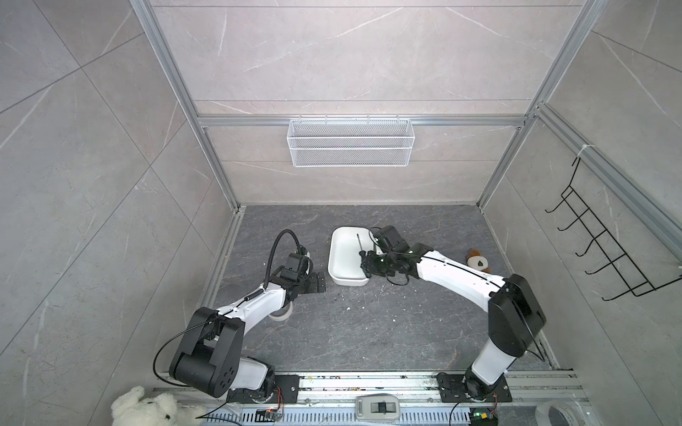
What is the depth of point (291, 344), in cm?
83.5
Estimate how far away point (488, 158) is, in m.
1.082
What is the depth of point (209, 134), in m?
0.986
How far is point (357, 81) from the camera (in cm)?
84.0
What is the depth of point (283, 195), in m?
1.226
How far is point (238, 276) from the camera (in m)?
0.991
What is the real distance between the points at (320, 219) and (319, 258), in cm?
21.0
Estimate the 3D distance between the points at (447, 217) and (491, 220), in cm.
22.4
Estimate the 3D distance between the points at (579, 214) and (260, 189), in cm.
116.2
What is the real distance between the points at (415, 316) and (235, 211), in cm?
93.5
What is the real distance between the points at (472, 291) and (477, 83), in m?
0.717
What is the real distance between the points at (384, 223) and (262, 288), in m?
0.698
